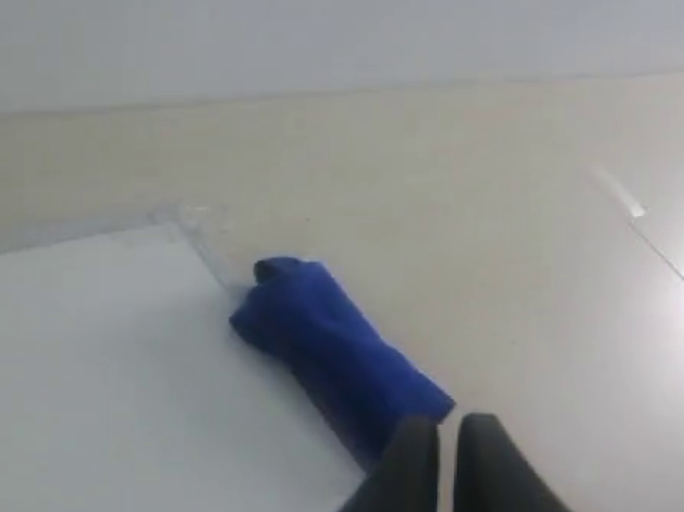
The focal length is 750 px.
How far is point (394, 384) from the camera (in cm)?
49.4
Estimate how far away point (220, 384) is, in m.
0.479
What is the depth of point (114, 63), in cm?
55.1
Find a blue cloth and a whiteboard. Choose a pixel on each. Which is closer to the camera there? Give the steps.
Blue cloth: at (338, 354), depth: about 49.2 cm
Whiteboard: at (86, 429), depth: about 42.2 cm
Compare the depths: 42.2 < 49.2
Closer to the camera: whiteboard
